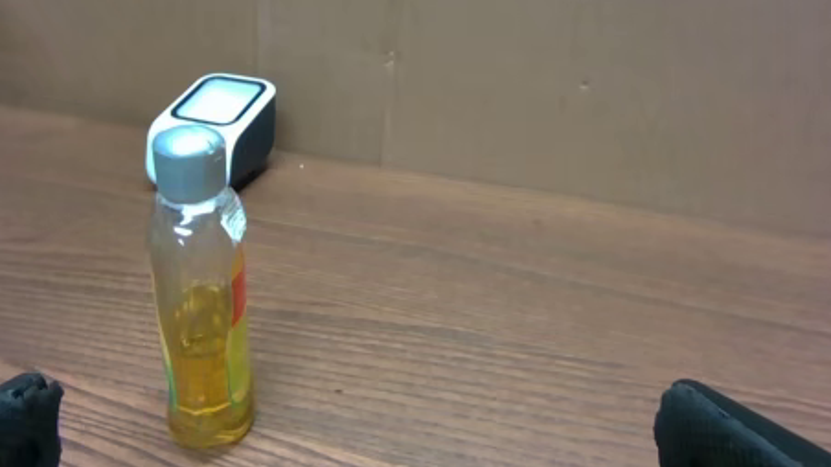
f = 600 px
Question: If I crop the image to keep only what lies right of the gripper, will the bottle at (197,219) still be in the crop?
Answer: no

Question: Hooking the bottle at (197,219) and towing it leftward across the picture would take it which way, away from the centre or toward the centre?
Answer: away from the centre

